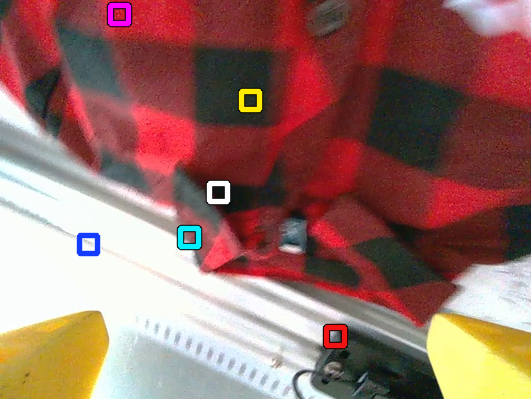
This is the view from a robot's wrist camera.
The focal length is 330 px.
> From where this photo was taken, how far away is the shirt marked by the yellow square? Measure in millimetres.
roughly 148 mm
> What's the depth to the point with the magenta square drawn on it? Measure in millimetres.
roughly 138 mm
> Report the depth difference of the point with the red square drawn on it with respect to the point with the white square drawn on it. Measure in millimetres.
roughly 66 mm
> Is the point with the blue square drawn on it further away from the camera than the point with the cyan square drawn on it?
yes
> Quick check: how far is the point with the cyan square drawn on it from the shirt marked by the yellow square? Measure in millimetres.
roughly 115 mm
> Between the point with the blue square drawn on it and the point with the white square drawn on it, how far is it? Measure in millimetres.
roughly 166 mm
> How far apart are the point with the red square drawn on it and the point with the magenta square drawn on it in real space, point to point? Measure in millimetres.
roughly 241 mm
